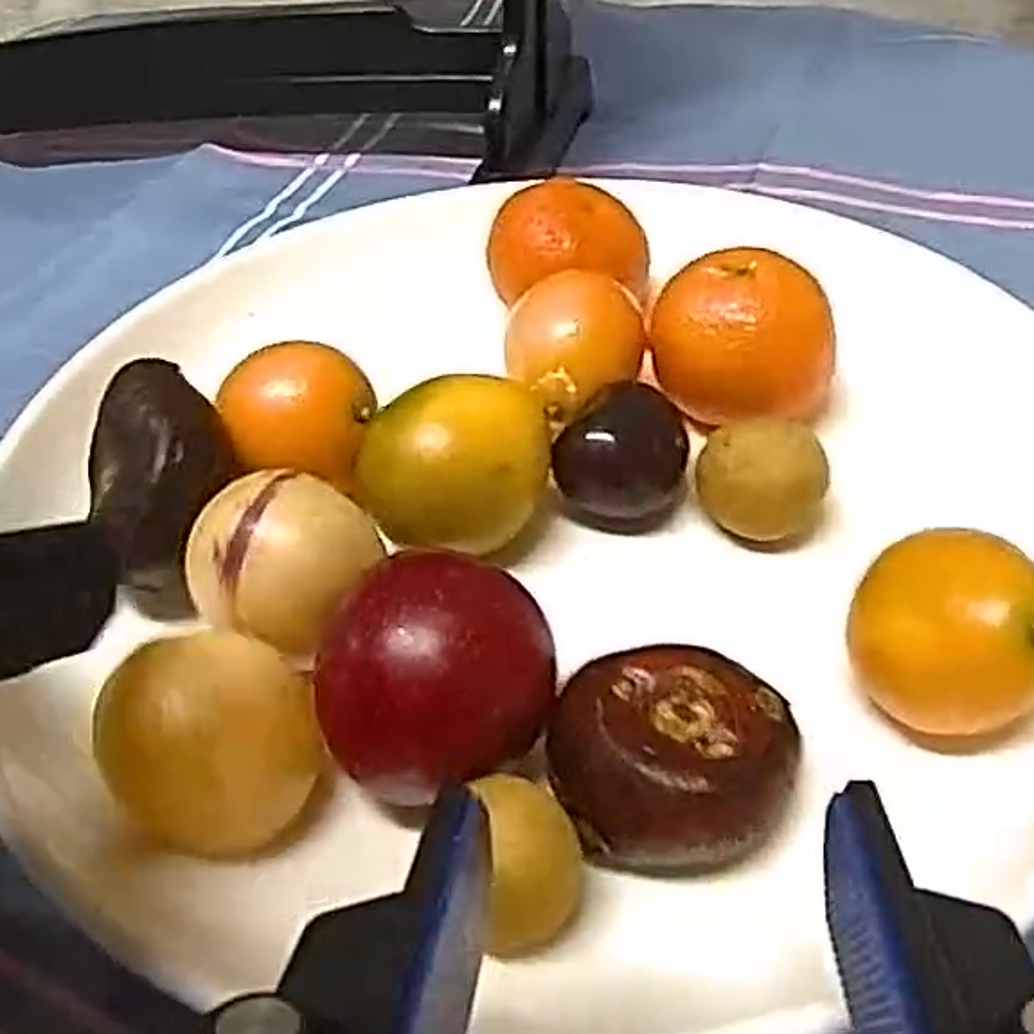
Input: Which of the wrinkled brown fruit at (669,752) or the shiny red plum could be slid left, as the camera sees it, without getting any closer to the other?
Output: The shiny red plum.
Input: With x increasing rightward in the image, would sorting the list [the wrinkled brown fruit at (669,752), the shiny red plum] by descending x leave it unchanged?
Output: Yes.
